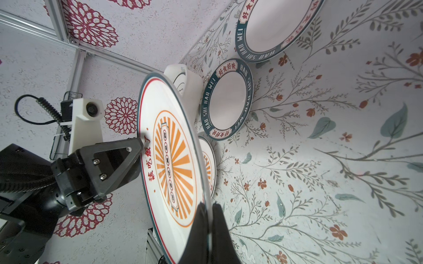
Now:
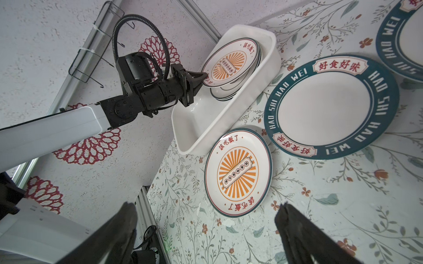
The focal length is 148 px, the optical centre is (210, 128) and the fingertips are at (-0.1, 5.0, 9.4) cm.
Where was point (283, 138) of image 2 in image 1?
[215, 131]
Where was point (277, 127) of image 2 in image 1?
[211, 125]
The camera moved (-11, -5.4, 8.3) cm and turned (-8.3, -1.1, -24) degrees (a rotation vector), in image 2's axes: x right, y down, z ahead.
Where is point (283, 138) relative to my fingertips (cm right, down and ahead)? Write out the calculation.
In image 1: (215, 131)
Lens distortion: small
With the camera's turn undone = (215, 131) rotated by (8.3, 1.1, 24) degrees = (221, 112)
Shift in x = 221 - 283 = -62 px
Pixels from centre = 221 - 210 = 11 px
Depth = (focal length * move right - pixels from centre * move ahead) / shift = (148 * (-11) - 11 * 8.3) / (-62) = (-1628 - 91.3) / (-62) = -1719.3 / (-62) = 27.7 cm
Right of the camera = (x - centre x) * depth / focal length = (283 - 210) * 27.7 / 148 = 13.7 cm
Down from the camera = (y - centre y) * depth / focal length = (138 - 128) * 27.7 / 148 = 1.9 cm
Offset = (right, down, depth) - fingertips = (13.7, 1.9, 27.7) - (-0.1, 5.0, 9.4) = (13.8, -3.1, 18.3) cm
Would closing now pinch that exact spot? no
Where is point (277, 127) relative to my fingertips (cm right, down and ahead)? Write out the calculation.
In image 1: (211, 125)
Lens distortion: small
With the camera's turn undone = (211, 125) rotated by (8.3, 1.1, 24) degrees = (219, 105)
Shift in x = 219 - 277 = -58 px
Pixels from centre = 219 - 210 = 9 px
Depth = (focal length * move right - pixels from centre * move ahead) / shift = (148 * (-11) - 9 * 8.3) / (-58) = (-1628 - 74.7) / (-58) = -1702.7 / (-58) = 29.4 cm
Right of the camera = (x - centre x) * depth / focal length = (277 - 210) * 29.4 / 148 = 13.3 cm
Down from the camera = (y - centre y) * depth / focal length = (127 - 128) * 29.4 / 148 = -0.2 cm
Offset = (right, down, depth) - fingertips = (13.3, -0.2, 29.4) - (-0.1, 5.0, 9.4) = (13.4, -5.2, 20.0) cm
Would closing now pinch that exact spot? no
